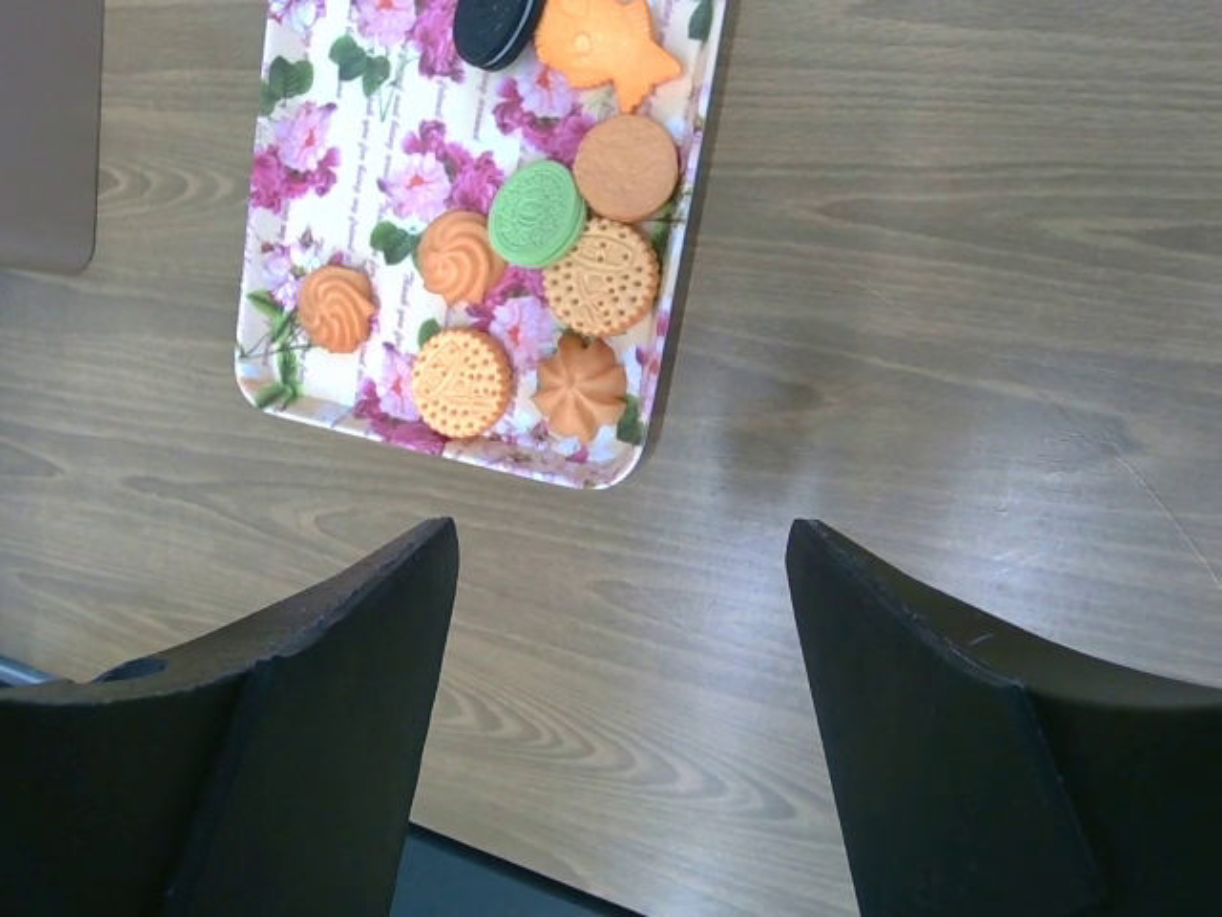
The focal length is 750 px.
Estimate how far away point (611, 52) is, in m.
0.289
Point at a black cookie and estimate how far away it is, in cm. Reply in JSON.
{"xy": [493, 29], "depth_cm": 29.4}
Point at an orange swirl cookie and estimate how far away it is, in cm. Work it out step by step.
Position in the image: (461, 266)
Opposite edges: (440, 217), (477, 302)
Apparent size = √((477 − 440)² + (302 − 217)²) = 93 px
Actual size ≈ 3.9 cm
Distance = focal length × actual size ÷ apparent size = 750 × 3.9 ÷ 93 = 31.5 cm
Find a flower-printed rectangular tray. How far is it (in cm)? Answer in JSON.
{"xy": [384, 134], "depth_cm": 33.7}
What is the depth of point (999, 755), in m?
0.067
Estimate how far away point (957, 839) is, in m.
0.076
